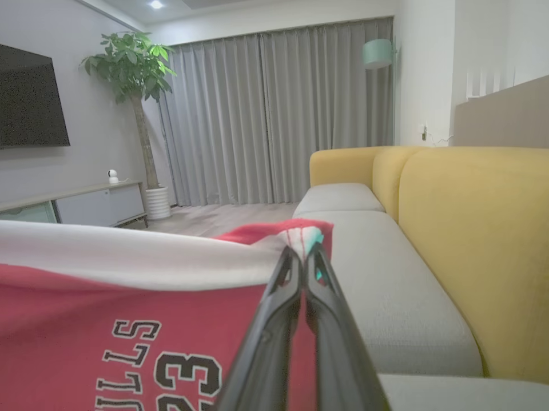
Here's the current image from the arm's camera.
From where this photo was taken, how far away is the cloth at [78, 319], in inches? ~5.4 inches.
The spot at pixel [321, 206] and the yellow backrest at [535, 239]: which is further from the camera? The spot at pixel [321, 206].
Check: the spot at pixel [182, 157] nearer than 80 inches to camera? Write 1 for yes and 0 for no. 0
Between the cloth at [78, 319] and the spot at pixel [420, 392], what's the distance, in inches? ~17.1 inches.
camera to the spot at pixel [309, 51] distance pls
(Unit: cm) ~351.2 centimeters.
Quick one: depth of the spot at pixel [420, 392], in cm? ~36.3 centimeters.
